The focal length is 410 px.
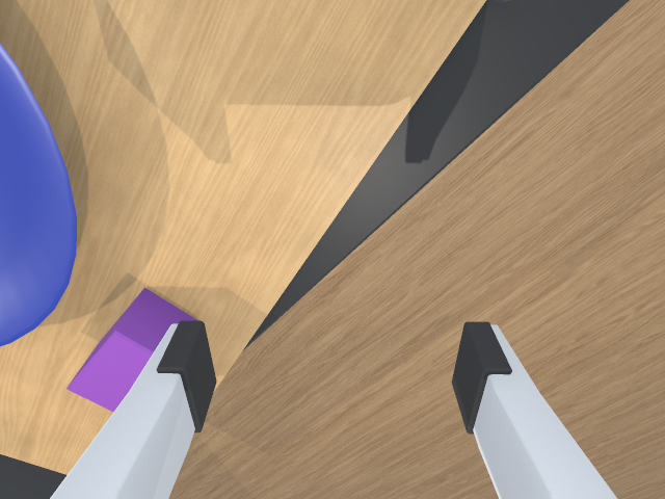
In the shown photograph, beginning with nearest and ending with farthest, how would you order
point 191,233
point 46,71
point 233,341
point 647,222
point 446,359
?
point 46,71 < point 191,233 < point 233,341 < point 647,222 < point 446,359

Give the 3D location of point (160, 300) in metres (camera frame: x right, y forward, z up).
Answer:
(-0.093, 0.224, -0.028)

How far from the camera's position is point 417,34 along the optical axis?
0.157 m

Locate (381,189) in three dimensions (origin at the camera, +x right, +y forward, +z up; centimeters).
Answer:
(2.3, 19.3, 2.8)

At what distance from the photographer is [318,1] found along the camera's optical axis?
15.3cm

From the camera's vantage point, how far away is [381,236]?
2.963 ft

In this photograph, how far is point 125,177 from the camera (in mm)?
191

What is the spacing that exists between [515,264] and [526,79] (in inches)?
33.17

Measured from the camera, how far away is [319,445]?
1.302m

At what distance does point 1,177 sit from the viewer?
0.186 meters

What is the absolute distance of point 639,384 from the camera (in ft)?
3.687

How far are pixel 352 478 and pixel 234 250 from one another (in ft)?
4.657

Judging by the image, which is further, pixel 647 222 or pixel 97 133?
pixel 647 222

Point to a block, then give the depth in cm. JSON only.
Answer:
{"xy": [126, 350], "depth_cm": 19.9}

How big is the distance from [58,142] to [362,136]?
13.4 cm

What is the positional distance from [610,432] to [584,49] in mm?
1111

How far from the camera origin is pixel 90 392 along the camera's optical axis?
0.707ft

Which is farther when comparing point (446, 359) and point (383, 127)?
point (446, 359)
